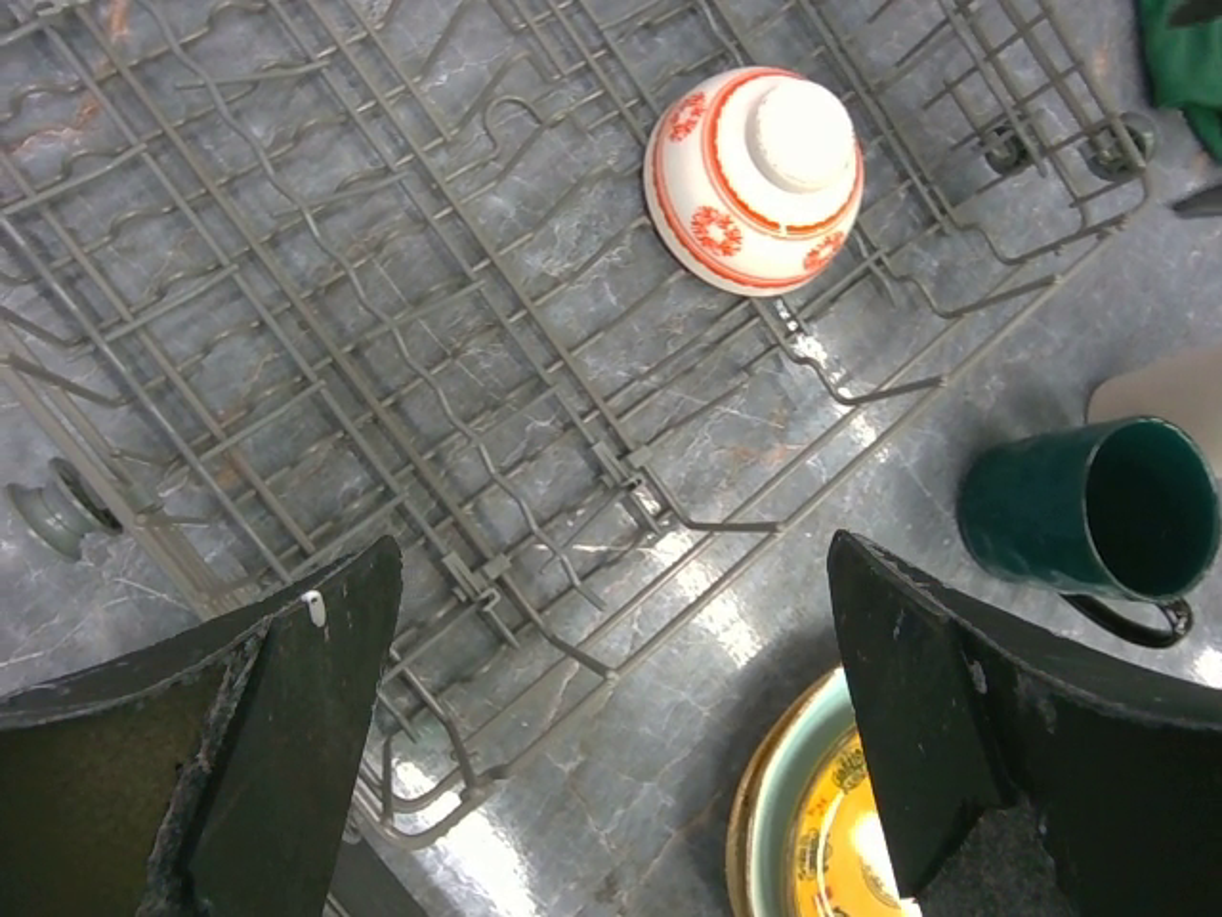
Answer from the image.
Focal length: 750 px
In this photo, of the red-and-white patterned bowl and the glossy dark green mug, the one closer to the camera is the red-and-white patterned bowl.
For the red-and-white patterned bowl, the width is 10 centimeters.
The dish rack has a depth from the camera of 33 centimeters.
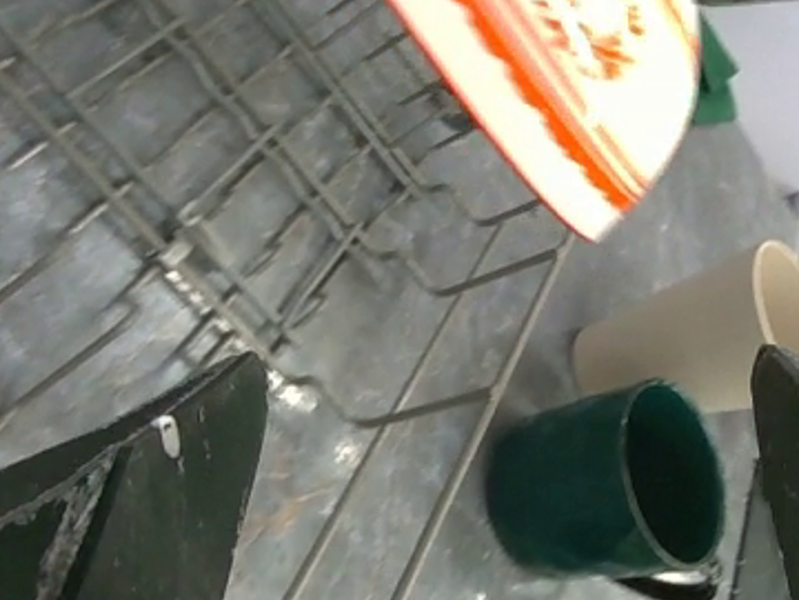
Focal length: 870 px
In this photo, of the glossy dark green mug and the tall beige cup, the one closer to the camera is the glossy dark green mug.
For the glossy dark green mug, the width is 8 centimeters.
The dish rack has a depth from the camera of 34 centimeters.
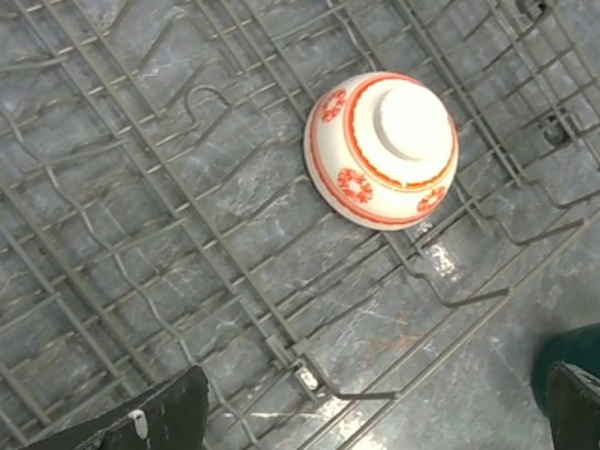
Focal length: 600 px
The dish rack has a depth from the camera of 36 centimeters.
